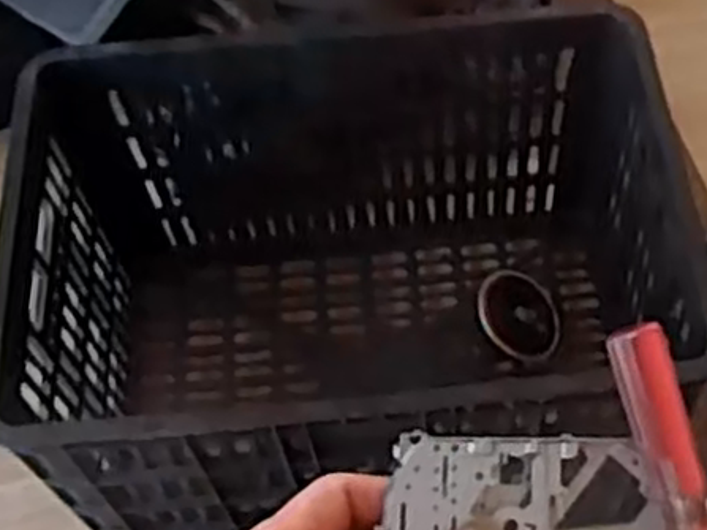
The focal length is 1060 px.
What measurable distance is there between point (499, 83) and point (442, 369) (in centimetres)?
26.7

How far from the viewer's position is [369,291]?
103.7 cm

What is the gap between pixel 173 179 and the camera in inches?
39.59

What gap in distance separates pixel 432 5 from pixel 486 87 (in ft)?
0.587

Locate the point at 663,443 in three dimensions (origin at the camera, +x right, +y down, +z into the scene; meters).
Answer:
(0.112, 0.065, 0.370)

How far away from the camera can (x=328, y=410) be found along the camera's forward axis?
67.8 centimetres

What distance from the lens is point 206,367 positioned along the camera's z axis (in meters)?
0.996

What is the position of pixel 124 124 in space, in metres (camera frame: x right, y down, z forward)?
(-0.192, -0.118, 0.931)

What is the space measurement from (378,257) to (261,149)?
164 mm

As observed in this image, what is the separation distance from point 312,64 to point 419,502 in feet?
1.890

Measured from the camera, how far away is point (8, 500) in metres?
0.946

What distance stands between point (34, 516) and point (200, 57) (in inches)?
16.69

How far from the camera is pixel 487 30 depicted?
859 mm

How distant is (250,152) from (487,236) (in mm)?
244

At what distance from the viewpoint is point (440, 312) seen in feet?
3.273

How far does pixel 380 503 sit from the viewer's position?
381 millimetres

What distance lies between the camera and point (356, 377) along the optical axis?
3.217 ft

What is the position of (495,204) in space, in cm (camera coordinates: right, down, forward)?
(13.9, -5.8, 102.2)
